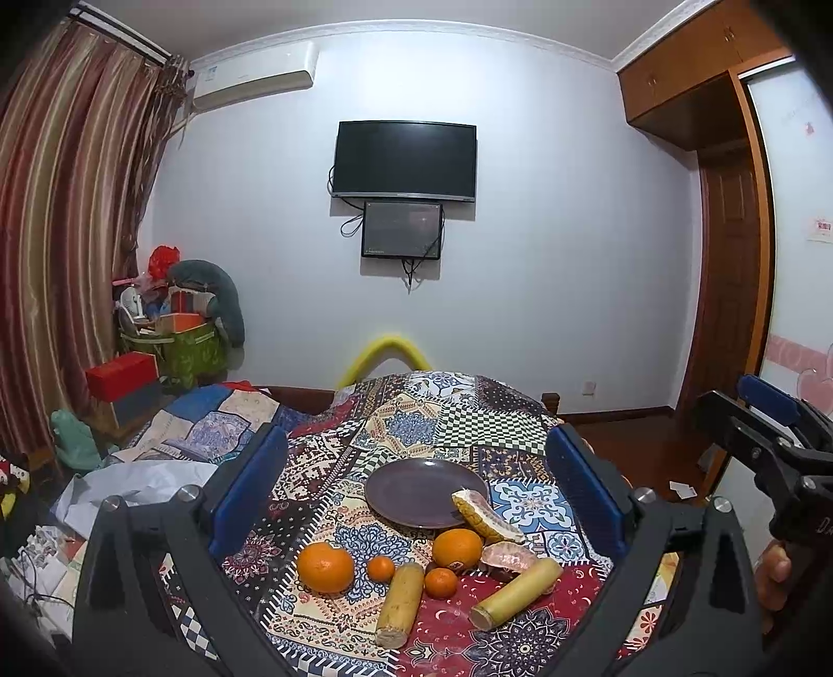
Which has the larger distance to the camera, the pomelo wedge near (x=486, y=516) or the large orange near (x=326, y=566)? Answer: The pomelo wedge
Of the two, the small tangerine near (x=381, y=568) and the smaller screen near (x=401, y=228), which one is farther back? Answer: The smaller screen
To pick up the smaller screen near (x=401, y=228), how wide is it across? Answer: ~37.9 cm
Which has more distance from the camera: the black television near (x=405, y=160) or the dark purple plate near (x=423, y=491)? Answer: The black television
